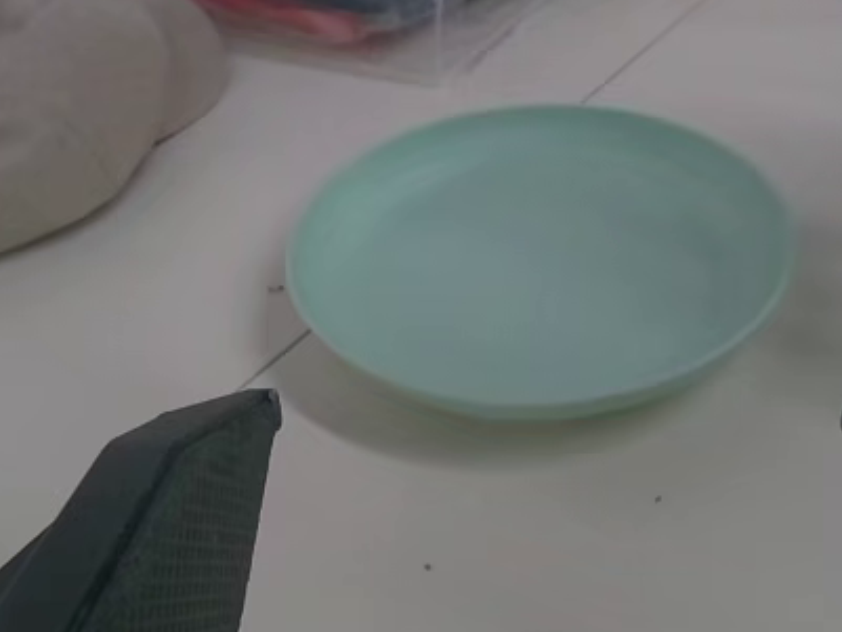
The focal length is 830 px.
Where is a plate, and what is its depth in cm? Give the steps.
Pixel: (517, 263)
Opposite edges: (288, 263), (792, 263)
Apparent size = 792 - 288 = 504 px
True size ≈ 17.9 cm
Depth = focal length * true size / apparent size = 830 * 17.9 / 504 = 29.5 cm
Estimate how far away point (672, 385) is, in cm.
25.5
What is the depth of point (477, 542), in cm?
23.3
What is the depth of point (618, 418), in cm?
26.4
